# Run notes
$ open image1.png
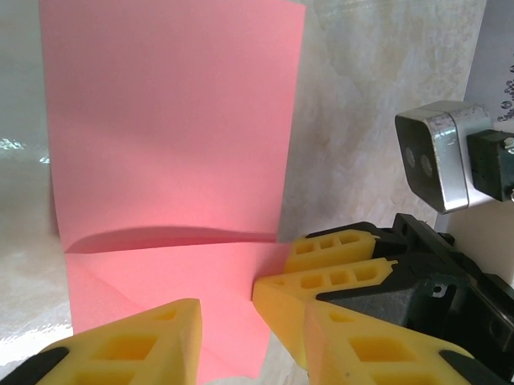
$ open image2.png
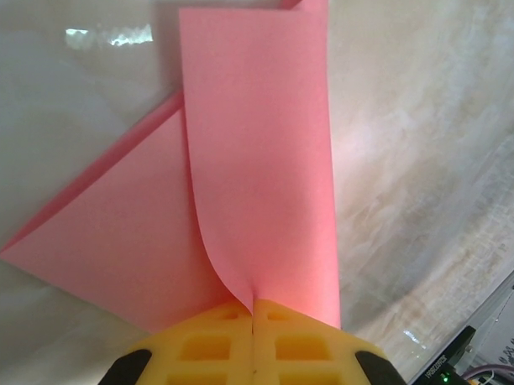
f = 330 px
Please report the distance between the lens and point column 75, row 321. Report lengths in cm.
Point column 75, row 321 has a depth from the camera of 7.0 centimetres.
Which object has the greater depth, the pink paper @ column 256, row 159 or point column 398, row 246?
From the camera's viewpoint, the farther of the pink paper @ column 256, row 159 and point column 398, row 246 is point column 398, row 246.
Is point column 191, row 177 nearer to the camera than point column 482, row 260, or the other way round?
Of point column 482, row 260 and point column 191, row 177, the one in front from the camera's view is point column 191, row 177.
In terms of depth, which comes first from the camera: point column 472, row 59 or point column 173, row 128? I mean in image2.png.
In the comparison between point column 472, row 59 and point column 173, row 128, the closer to the camera is point column 173, row 128.
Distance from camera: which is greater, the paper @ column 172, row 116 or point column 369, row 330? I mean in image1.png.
Of the paper @ column 172, row 116 and point column 369, row 330, the camera is farther from the paper @ column 172, row 116.
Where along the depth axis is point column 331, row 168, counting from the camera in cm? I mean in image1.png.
From where the picture was taken, point column 331, row 168 is about 24.1 centimetres away.
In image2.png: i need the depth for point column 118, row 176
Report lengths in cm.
By my estimate, point column 118, row 176 is 6.2 centimetres from the camera.
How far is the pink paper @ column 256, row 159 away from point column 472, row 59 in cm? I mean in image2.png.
Straight-line distance, the pink paper @ column 256, row 159 to point column 472, row 59: 11.1 centimetres.
